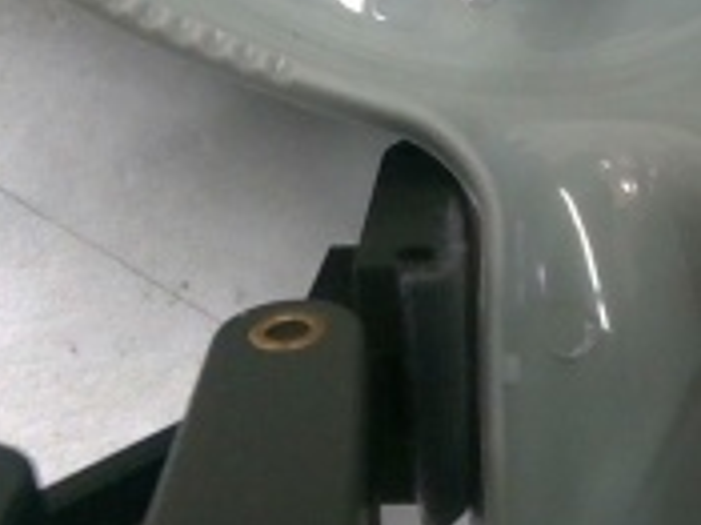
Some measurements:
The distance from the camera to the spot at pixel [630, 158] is 3.8in.
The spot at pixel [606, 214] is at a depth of 3.7in.
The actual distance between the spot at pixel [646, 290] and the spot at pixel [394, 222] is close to 1.1in.
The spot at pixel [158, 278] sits 4.7in from the camera.
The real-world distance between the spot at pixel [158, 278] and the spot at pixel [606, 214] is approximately 2.3in.
